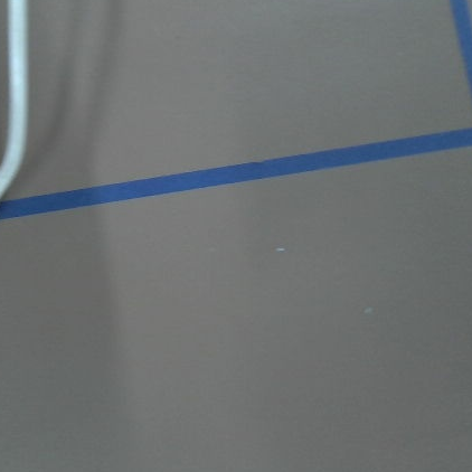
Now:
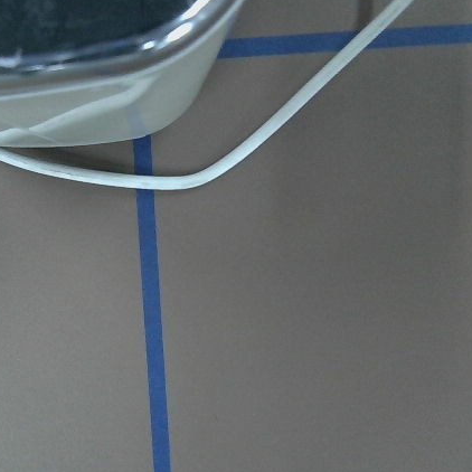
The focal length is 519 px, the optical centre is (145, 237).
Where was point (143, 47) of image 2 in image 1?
out of view
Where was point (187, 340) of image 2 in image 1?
out of view
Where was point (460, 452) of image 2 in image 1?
out of view
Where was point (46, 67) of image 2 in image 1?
out of view
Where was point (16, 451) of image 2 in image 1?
out of view
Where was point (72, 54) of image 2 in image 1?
out of view
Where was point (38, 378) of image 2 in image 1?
out of view
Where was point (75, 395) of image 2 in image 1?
out of view
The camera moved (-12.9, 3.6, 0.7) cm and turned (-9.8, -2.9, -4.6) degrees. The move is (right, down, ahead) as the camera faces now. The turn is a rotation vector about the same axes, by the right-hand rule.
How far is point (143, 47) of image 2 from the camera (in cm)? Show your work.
Same point in image 1: out of view, so can't triangulate
Depth by eye ≈ 10.9 cm
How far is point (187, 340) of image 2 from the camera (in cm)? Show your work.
Same point in image 1: out of view, so can't triangulate
Depth by eye ≈ 30.2 cm
